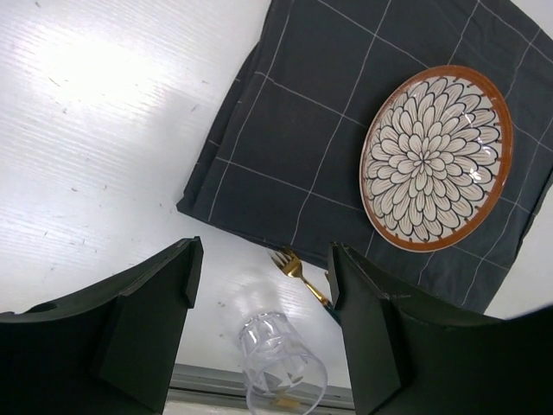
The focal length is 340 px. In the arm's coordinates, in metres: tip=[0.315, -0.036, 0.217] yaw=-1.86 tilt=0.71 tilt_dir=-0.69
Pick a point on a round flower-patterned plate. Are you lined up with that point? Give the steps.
Round flower-patterned plate: pixel (436, 158)
Going straight down, the gripper lands at: (207, 182)
Error right in the picture ≈ 0.271 m
Error up in the picture ≈ 0.018 m
Picture right, in the arm's axes = (cos(yaw), sin(yaw)) = (cos(-1.86), sin(-1.86)) = (-0.285, -0.958)
Picture up, in the arm's axes = (-sin(yaw), cos(yaw)) = (0.958, -0.285)
Move = error right · picture right + error up · picture up = 0.271 · (-0.285, -0.958) + 0.018 · (0.958, -0.285) = (-0.060, -0.265) m
New position = tip + move = (0.315, -0.036) + (-0.060, -0.265) = (0.255, -0.301) m
Distance to move = √((-0.060)² + (-0.265)²) = 0.272 m
Lined up (within 0.02 m)? 0.272 ≥ 0.02, so no
